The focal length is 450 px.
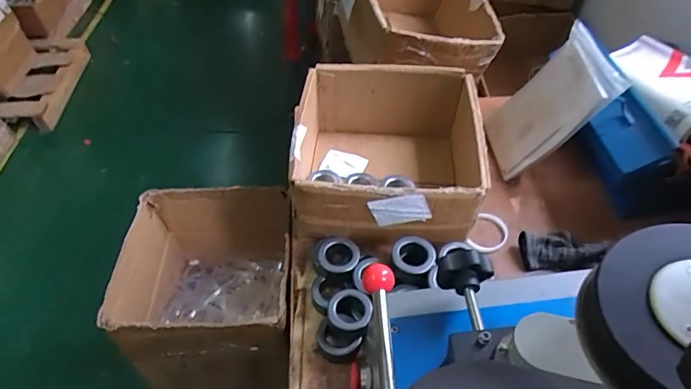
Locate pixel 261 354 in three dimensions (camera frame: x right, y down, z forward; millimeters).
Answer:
(-154, 297, 825)

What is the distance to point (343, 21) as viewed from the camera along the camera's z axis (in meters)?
1.09

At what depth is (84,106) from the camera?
2161mm

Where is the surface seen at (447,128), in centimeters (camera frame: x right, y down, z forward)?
(21.2, -13.8, 93.4)

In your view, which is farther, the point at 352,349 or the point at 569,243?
the point at 569,243

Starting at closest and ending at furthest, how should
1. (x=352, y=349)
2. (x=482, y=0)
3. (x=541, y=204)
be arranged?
(x=352, y=349) < (x=541, y=204) < (x=482, y=0)

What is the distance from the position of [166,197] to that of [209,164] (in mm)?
1171

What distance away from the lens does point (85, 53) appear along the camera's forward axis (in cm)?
214.4

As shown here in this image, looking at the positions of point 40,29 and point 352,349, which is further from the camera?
point 40,29

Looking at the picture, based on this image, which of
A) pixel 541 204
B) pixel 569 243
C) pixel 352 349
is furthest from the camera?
pixel 541 204

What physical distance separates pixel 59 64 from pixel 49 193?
0.58 m

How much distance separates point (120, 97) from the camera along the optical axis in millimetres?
2176

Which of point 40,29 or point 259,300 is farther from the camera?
point 40,29

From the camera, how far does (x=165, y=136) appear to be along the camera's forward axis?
2.13 metres

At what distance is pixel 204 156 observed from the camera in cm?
208.3

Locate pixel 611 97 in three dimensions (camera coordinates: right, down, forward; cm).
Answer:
(46.1, -16.7, 77.3)

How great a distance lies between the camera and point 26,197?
202.7 cm

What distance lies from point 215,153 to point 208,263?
1.08 meters

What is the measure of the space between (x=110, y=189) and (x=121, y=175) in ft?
0.30

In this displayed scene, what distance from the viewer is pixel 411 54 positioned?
974 millimetres

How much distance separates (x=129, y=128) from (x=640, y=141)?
2.06 meters

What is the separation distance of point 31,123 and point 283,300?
171.5 centimetres

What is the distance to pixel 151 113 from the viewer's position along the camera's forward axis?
2.18m
